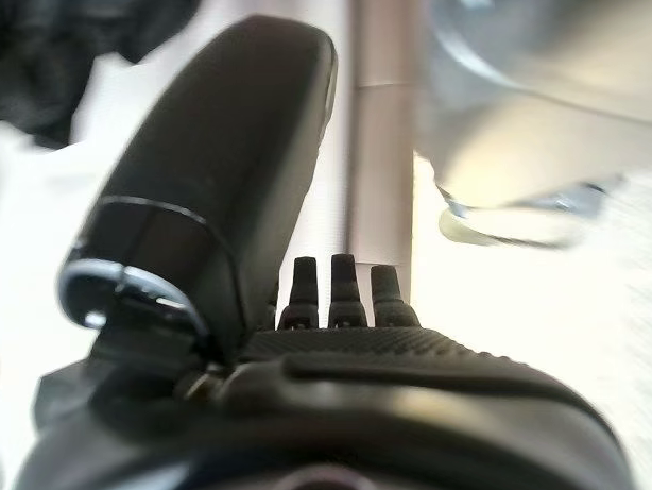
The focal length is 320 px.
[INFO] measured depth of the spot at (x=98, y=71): 31.4 cm
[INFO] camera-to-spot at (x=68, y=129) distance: 31.8 cm
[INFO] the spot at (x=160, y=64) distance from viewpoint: 30.2 cm
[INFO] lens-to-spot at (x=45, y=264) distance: 33.8 cm
